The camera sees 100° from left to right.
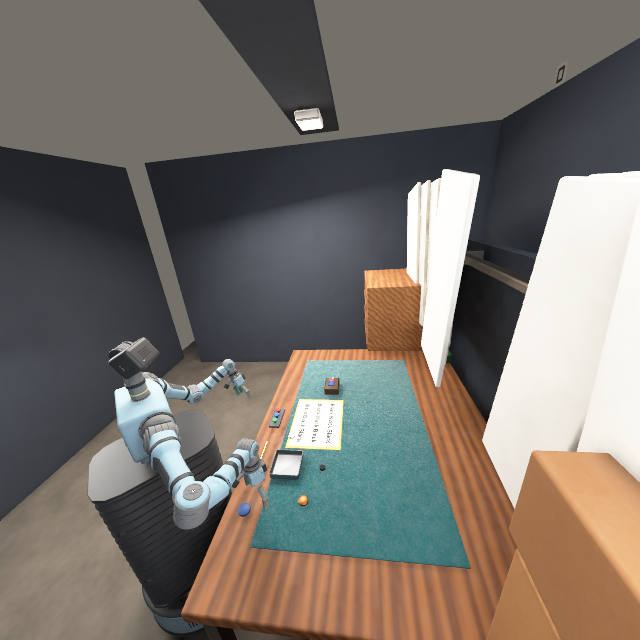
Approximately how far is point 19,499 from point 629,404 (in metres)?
3.30

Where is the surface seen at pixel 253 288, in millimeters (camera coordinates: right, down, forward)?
(-789, -374, 3185)

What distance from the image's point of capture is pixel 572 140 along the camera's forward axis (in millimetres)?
1572

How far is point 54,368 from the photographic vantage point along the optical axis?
2206 millimetres

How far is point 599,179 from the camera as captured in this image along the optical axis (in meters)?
0.48

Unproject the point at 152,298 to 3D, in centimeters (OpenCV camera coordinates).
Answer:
(-204.7, -26.3, 328.2)

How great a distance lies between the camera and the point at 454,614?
74.5cm

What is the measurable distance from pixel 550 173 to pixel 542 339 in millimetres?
1786

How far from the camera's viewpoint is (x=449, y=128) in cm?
237.8

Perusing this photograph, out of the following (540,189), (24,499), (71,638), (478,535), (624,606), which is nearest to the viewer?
(624,606)

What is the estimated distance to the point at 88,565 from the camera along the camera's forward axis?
1564mm

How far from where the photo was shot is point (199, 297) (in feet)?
10.88

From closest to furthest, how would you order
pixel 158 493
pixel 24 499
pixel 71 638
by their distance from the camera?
pixel 158 493 < pixel 71 638 < pixel 24 499

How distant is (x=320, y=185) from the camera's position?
2675mm

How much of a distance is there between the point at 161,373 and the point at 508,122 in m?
4.40

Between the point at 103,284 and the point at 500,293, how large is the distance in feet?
10.93

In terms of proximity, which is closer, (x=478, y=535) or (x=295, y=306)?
(x=478, y=535)

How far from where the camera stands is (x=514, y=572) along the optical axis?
520mm

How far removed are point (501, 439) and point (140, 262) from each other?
364.4 cm

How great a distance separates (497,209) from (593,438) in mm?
2551

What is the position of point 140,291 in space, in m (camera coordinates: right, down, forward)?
(-2.075, -0.329, 3.103)

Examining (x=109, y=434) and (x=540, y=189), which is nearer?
(x=540, y=189)

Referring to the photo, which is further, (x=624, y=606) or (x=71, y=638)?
(x=71, y=638)
